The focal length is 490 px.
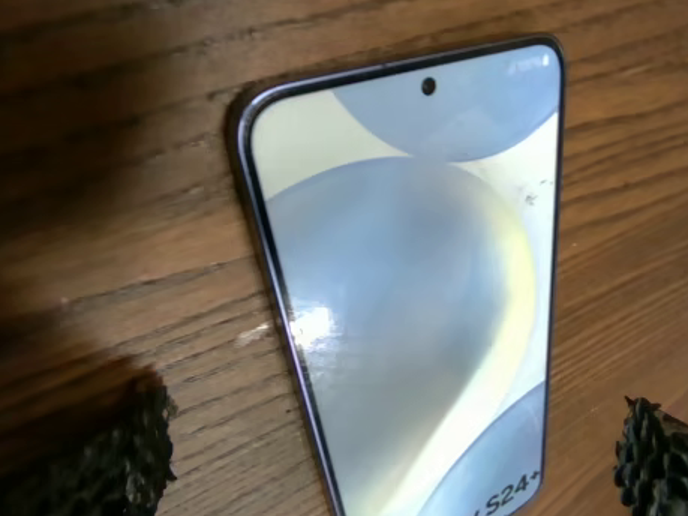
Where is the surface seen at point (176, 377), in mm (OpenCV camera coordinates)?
(-33, 23, 100)

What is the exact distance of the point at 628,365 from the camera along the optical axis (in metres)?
0.189

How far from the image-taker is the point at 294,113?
84mm

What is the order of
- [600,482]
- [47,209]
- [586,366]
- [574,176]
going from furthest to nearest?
[600,482], [586,366], [574,176], [47,209]

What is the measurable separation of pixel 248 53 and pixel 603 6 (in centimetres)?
9.2

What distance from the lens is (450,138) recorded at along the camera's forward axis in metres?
0.099

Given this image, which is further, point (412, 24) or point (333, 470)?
point (333, 470)

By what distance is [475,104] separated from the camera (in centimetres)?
9.8

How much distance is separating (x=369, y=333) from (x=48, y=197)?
64 millimetres

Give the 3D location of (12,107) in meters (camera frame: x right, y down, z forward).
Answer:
(-0.046, -0.021, 0.074)

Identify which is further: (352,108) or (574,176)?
(574,176)

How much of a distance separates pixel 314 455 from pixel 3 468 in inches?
2.48

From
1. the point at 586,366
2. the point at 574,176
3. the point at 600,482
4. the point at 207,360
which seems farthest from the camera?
the point at 600,482

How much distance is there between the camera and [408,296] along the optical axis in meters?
0.110

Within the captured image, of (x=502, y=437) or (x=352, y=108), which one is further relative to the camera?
(x=502, y=437)

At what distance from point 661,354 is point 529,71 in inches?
6.52

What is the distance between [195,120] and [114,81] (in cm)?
1.3

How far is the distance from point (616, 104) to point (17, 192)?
0.141 m

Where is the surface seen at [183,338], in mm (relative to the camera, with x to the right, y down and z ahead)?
(-30, 15, 98)

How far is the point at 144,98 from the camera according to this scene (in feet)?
0.263

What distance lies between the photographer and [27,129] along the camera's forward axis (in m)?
0.075

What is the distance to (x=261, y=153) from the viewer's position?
84 mm

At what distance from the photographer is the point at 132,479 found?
0.300ft
